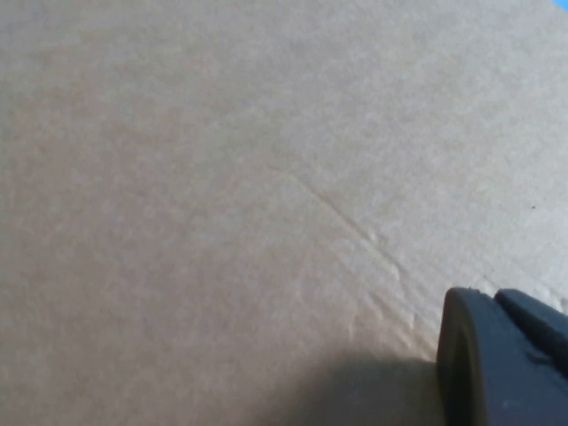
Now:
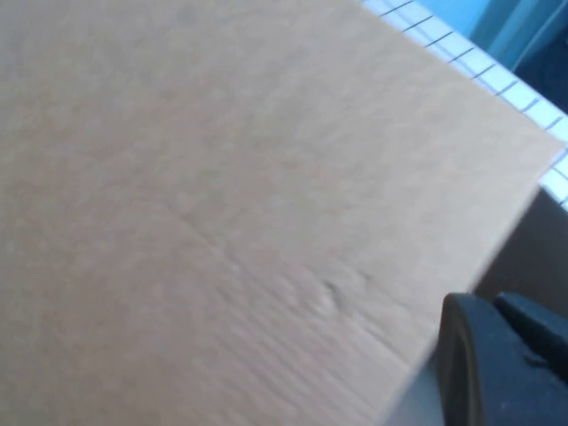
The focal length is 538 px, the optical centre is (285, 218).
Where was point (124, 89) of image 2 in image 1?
[240, 30]
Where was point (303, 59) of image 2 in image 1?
[457, 15]
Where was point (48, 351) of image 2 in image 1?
[140, 366]
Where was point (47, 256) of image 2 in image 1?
[141, 232]
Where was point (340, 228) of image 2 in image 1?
[525, 230]
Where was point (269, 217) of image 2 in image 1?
[430, 207]
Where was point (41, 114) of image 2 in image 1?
[137, 50]
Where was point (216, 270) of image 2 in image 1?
[364, 271]
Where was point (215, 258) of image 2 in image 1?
[362, 255]
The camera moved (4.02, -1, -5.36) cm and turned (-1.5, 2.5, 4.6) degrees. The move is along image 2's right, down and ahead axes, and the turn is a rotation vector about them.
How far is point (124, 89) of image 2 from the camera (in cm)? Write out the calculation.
Same point in image 1: (240, 30)
Lens distortion: small
With the camera's turn undone = (240, 30) rotated by (1.5, -2.5, -4.6) degrees = (200, 18)
Shift in x = 200 − 124 = 76 px
Pixels from centre = 200 − 285 = -85 px
Depth = (focal length × move right − pixels from centre × move ahead) / shift = (538 × 4.02 − (-85) × (-5.36)) / 76 = (2162.76 − 455.6) / 76 = 1707.16 / 76 = 22.5 cm
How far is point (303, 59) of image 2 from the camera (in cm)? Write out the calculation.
Same point in image 1: (457, 15)
Lens distortion: small
With the camera's turn undone = (457, 15) rotated by (1.5, -2.5, -4.6) degrees = (416, -11)
Shift in x = 416 − 303 = 113 px
Pixels from centre = 416 − 285 = 131 px
Depth = (focal length × move right − pixels from centre × move ahead) / shift = (538 × 4.02 − 131 × (-5.36)) / 113 = (2162.76 − (-702.16)) / 113 = 2864.92 / 113 = 25.4 cm
